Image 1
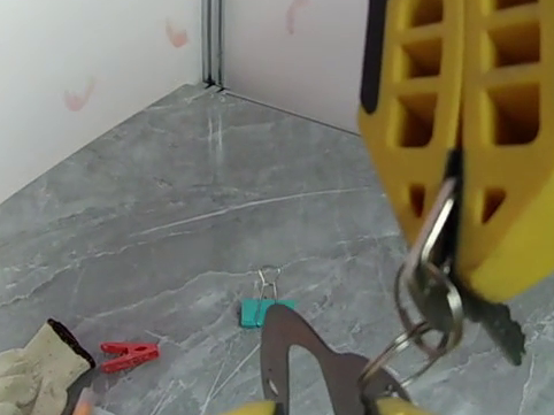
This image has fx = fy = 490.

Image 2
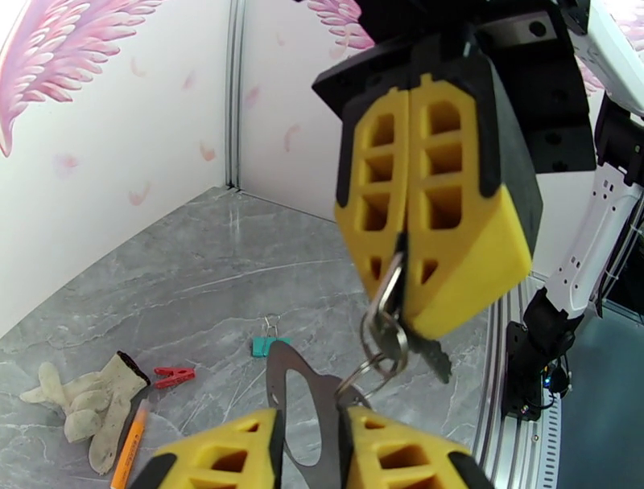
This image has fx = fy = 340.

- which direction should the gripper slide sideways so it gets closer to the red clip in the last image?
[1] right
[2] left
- [2]
